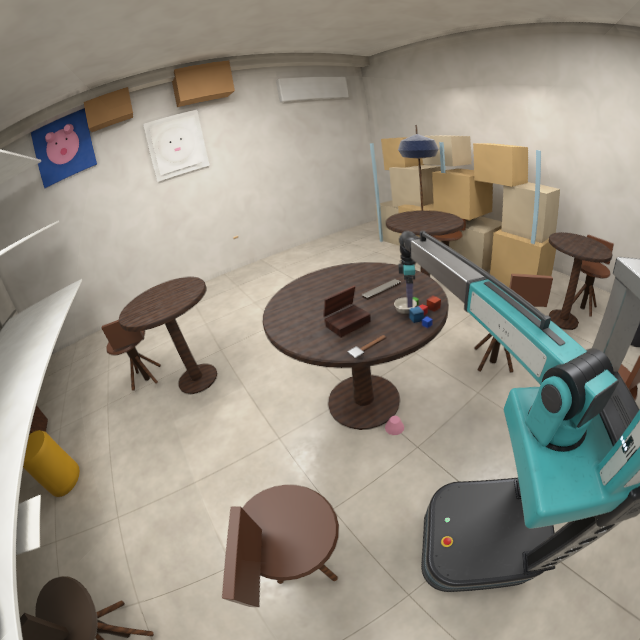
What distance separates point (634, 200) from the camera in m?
1.816

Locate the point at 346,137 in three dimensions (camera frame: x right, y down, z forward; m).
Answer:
(0.431, -2.970, 4.464)

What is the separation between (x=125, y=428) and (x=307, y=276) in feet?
6.052

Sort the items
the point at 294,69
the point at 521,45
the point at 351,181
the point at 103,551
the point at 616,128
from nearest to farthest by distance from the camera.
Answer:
the point at 103,551 → the point at 616,128 → the point at 521,45 → the point at 294,69 → the point at 351,181

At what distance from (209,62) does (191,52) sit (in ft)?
1.543

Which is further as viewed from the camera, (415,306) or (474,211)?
(474,211)

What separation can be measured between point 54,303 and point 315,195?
12.803ft

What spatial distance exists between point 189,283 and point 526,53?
4191mm

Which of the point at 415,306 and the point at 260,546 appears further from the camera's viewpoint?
the point at 415,306

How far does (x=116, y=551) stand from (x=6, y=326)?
9.210 feet

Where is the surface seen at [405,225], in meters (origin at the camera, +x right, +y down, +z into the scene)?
(0.731, -0.808, 2.513)

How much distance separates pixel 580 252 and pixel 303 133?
3.937 m

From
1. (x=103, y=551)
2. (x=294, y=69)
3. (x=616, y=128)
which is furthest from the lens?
(x=294, y=69)

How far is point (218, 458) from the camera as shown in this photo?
1.752 m

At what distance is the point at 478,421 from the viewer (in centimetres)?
167.6

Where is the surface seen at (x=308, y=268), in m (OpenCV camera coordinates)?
(-0.148, -0.665, 3.982)

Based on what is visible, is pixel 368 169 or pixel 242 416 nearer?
pixel 242 416

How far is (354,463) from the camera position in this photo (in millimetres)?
1616

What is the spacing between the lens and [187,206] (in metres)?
3.659

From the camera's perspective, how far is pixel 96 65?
1683mm

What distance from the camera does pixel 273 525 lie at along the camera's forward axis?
951 mm

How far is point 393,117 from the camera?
408.2 cm

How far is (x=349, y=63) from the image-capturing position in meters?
3.658
